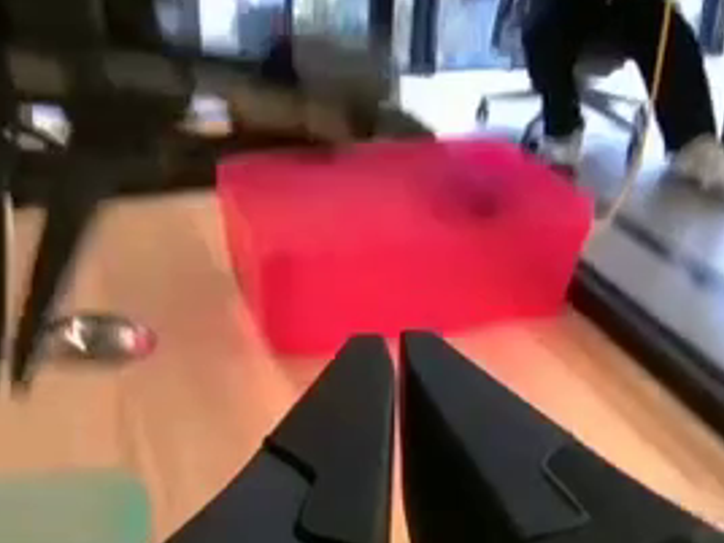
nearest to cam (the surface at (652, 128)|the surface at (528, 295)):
the surface at (528, 295)
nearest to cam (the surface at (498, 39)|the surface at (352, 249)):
the surface at (352, 249)
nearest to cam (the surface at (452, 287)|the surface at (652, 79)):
the surface at (452, 287)
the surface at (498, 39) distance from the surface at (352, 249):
3.32 m
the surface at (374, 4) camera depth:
2.54 m
